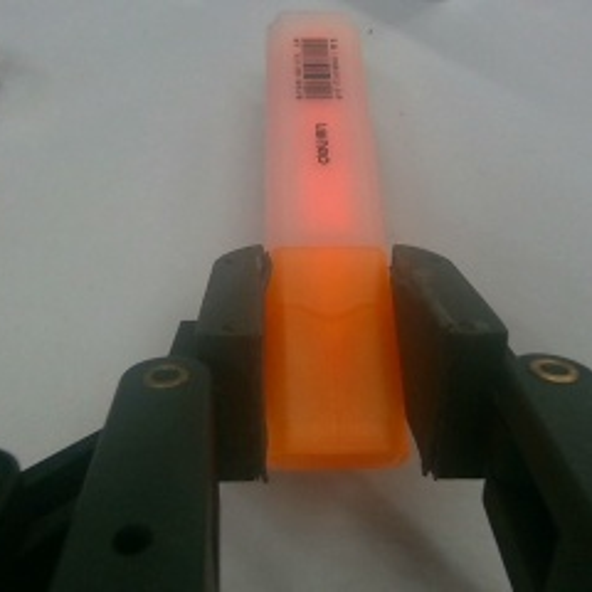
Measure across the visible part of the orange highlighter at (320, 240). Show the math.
Actual size ≈ 2.0 cm
Edge pixels: (268, 244), (383, 237)
Size in the image = √((383 − 268)² + (244 − 237)²) = 115 px
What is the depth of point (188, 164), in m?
0.149
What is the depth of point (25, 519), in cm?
6.0
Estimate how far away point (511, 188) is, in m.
0.142
